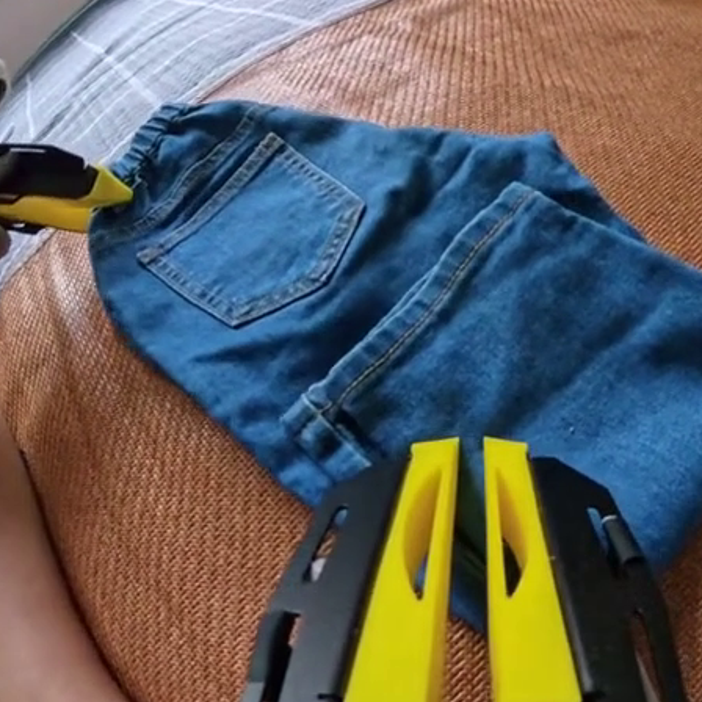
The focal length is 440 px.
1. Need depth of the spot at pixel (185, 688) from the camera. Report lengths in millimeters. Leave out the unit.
185
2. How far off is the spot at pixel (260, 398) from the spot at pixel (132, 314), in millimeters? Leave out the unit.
141
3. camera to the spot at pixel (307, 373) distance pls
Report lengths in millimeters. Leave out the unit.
223
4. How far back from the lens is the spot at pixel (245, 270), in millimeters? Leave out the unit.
275
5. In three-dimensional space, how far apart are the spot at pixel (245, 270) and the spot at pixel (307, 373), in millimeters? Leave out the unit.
91
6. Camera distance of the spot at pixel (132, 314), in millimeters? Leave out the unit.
302
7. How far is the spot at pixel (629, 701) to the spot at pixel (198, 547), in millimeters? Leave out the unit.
223
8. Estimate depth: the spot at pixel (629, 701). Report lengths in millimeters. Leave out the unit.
40
